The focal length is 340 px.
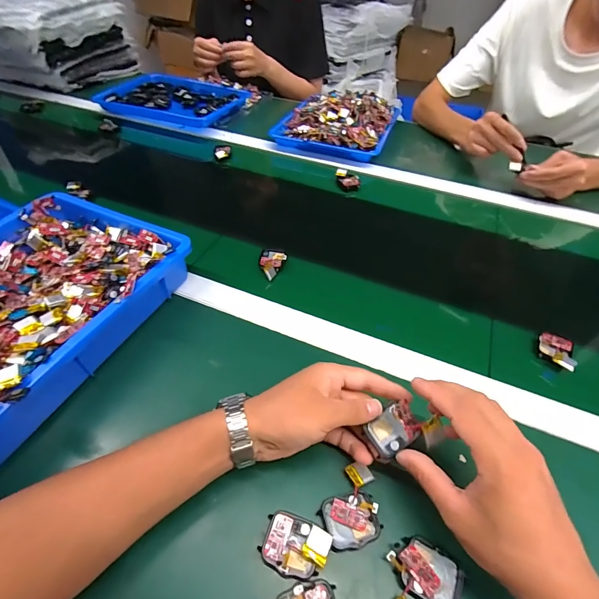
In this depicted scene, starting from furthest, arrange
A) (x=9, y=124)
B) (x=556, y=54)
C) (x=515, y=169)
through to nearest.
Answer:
(x=9, y=124)
(x=556, y=54)
(x=515, y=169)

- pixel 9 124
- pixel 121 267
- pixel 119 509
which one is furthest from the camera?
pixel 9 124

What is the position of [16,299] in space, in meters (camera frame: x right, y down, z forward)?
(-0.291, 0.000, 0.355)

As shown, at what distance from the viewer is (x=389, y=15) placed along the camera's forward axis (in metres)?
1.242

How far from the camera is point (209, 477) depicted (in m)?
0.270

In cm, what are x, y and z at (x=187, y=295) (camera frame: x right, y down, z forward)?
(-14.6, -0.5, 44.7)

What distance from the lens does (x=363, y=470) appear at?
0.308m

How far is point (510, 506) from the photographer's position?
0.694 feet

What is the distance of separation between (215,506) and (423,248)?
0.973m

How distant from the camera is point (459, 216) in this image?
75.7 cm

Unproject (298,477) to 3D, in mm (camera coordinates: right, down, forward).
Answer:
(-1, 163, 316)

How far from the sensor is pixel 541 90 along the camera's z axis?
0.766 meters

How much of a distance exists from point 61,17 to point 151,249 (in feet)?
2.650

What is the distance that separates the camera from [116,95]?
2.675ft

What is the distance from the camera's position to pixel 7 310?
1.107 feet

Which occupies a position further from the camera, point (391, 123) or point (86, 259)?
point (391, 123)

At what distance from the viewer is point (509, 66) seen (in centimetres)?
77.4

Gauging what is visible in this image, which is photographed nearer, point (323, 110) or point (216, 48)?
point (323, 110)

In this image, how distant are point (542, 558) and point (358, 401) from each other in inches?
5.81

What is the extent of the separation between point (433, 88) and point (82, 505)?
1007 mm

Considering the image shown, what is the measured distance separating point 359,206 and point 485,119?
41.5 centimetres

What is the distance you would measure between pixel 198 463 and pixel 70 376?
16.6 centimetres
